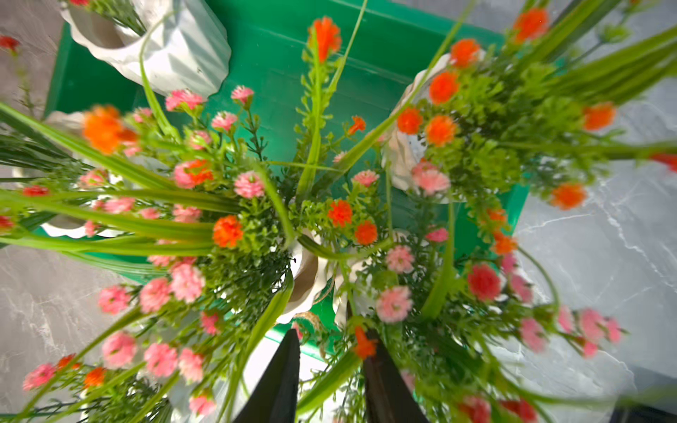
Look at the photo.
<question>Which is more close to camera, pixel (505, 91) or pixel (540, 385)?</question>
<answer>pixel (505, 91)</answer>
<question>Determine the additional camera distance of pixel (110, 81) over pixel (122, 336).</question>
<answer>5.6 in</answer>
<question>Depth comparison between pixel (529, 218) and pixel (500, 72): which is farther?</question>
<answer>pixel (529, 218)</answer>
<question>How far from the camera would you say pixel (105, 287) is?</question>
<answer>10.5 in</answer>
